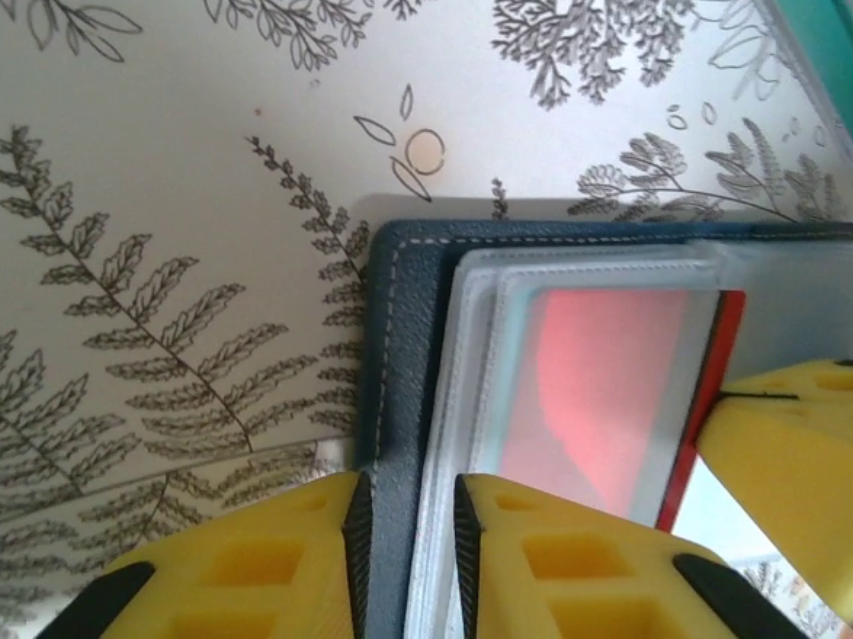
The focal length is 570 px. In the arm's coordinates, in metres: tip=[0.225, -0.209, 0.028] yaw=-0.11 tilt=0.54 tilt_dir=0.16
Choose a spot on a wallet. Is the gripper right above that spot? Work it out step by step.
Wallet: at (416, 257)
Spot straight below the gripper: (385, 467)
Offset right in the image ≈ 0.006 m
Offset up in the image ≈ 0.038 m
Image right, in the arm's axes = (cos(yaw), sin(yaw)) = (cos(-0.11), sin(-0.11)) = (0.994, -0.110)
Image up, in the arm's axes = (-sin(yaw), cos(yaw)) = (0.110, 0.994)
Move = offset right · image right + offset up · image up = 0.006 · (0.994, -0.110) + 0.038 · (0.110, 0.994) = (0.010, 0.037) m
Goal = tip + move = (0.225, -0.209) + (0.010, 0.037) = (0.235, -0.172) m
Length of the move = √(0.010² + 0.037²) = 0.038 m
Lined up (within 0.02 m)? 0.038 ≥ 0.02, so no
